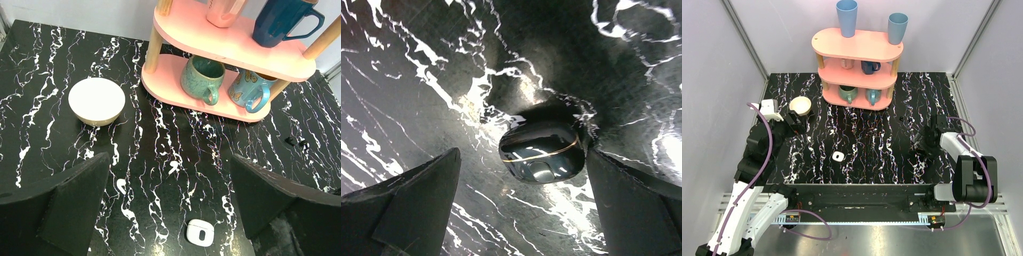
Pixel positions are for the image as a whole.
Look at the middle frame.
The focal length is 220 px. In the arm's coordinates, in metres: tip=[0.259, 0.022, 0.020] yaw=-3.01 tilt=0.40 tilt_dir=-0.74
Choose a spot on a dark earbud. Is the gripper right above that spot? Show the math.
Dark earbud: at (542, 150)
Going straight down, the gripper lands at: (521, 152)
Offset right in the picture ≈ 0.016 m
Offset up in the picture ≈ 0.012 m
Picture right, in the arm's axes = (cos(yaw), sin(yaw)) = (cos(-3.01), sin(-3.01)) = (-0.991, -0.131)
Picture up, in the arm's axes = (-sin(yaw), cos(yaw)) = (0.131, -0.991)
Move = offset right × picture right + offset up × picture up = 0.016 × (-0.991, -0.131) + 0.012 × (0.131, -0.991) = (-0.014, -0.014) m
Goal = tip + move = (0.259, 0.022) + (-0.014, -0.014) = (0.245, 0.008) m
Distance to move = √((-0.014)² + (-0.014)²) = 0.01980 m
Lined up (within 0.02 m)? 0.01980 < 0.02, so yes
